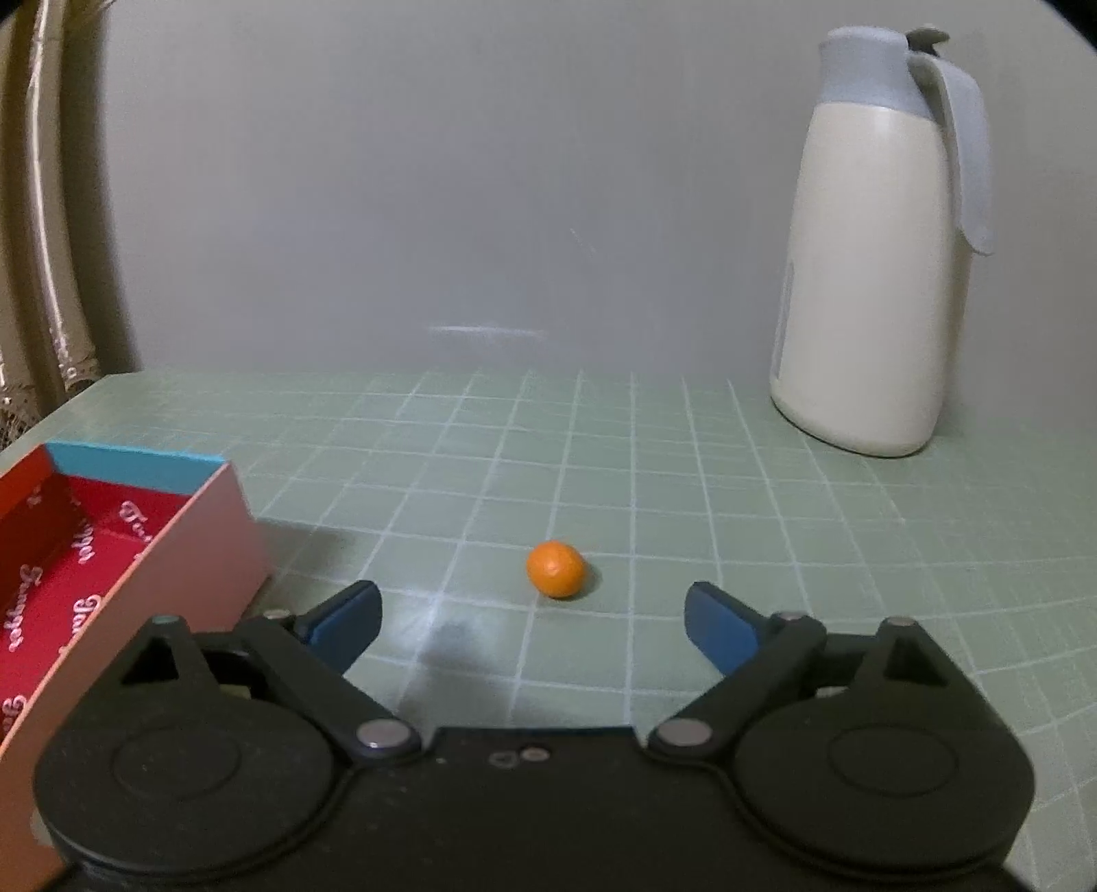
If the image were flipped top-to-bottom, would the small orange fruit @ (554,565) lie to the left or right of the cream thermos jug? left
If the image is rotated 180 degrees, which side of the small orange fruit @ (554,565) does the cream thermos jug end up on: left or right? left
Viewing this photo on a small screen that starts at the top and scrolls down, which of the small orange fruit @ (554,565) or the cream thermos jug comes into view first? the cream thermos jug
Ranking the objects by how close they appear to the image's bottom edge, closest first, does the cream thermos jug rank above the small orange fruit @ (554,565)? no
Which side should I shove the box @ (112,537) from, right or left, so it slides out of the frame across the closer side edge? right
